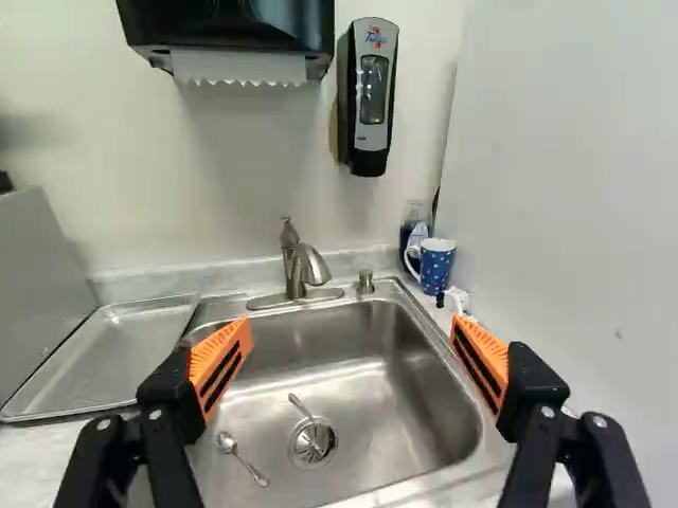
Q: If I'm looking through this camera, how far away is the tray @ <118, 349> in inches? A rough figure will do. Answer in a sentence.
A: Looking through the camera, the tray @ <118, 349> is about 21 inches away.
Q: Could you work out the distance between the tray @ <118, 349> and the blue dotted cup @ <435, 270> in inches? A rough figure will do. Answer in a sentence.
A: Measured point to point, the tray @ <118, 349> and the blue dotted cup @ <435, 270> are 29 inches apart.
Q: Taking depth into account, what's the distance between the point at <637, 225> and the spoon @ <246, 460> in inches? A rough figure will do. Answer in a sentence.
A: The direct distance between the point at <637, 225> and the spoon @ <246, 460> works out to 30 inches.
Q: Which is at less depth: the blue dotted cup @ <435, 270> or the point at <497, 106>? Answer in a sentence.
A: Checking the blue dotted cup @ <435, 270> against the point at <497, 106>, the one with less depth is the point at <497, 106>.
